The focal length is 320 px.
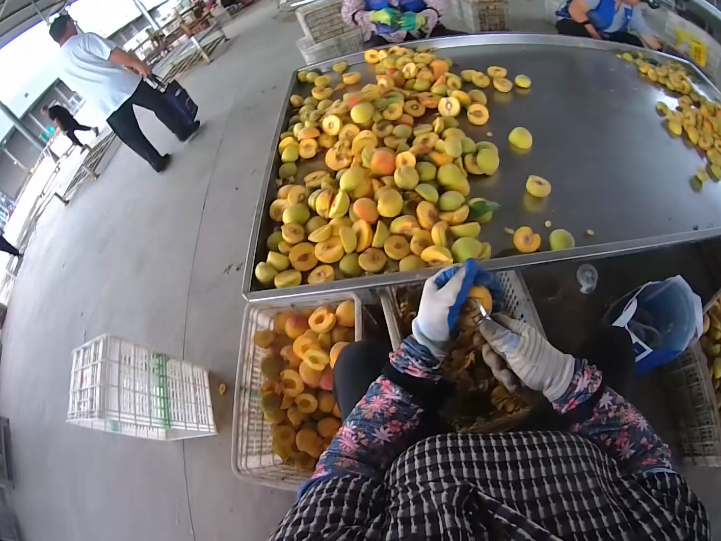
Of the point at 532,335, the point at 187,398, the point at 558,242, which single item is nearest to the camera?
the point at 532,335

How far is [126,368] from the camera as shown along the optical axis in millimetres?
752

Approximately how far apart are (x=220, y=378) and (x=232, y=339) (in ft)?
0.580

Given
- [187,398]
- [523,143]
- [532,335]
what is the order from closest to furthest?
1. [532,335]
2. [523,143]
3. [187,398]

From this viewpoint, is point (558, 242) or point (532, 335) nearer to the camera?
point (532, 335)

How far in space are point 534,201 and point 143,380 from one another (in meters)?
1.259

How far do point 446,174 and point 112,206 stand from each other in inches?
120.67

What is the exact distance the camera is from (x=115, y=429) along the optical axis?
81.8 cm

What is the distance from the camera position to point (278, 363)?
928 millimetres

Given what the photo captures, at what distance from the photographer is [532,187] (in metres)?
0.637

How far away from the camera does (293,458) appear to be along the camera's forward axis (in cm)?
80.3

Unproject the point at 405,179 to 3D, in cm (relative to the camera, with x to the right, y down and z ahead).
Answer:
(10.1, -20.2, 67.8)

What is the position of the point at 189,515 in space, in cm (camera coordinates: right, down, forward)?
(-70.0, 100.4, 85.0)

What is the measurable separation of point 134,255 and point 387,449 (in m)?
2.129

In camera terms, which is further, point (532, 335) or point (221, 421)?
point (221, 421)

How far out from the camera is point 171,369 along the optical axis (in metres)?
0.953

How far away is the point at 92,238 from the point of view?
2.161 meters

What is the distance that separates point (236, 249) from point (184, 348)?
56.2 centimetres

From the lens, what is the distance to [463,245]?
23.49 inches

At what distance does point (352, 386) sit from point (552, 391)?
0.329m

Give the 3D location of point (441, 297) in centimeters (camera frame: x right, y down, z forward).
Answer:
(10.2, 3.4, 38.6)

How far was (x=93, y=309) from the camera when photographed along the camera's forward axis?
171.4 cm
